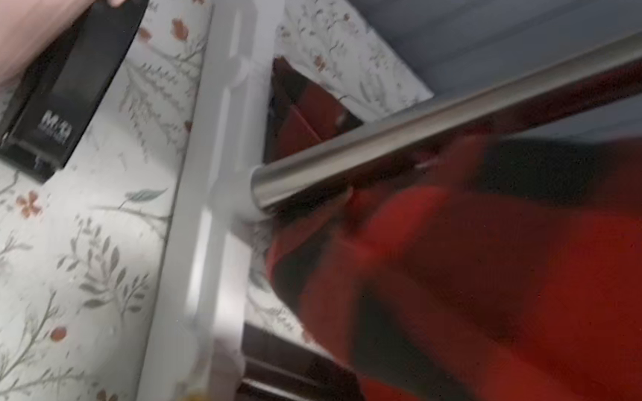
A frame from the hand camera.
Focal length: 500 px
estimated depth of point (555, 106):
180 mm.
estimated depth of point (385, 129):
208 mm.
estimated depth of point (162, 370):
231 mm.
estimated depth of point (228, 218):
252 mm.
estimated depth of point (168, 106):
290 mm.
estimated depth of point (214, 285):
237 mm.
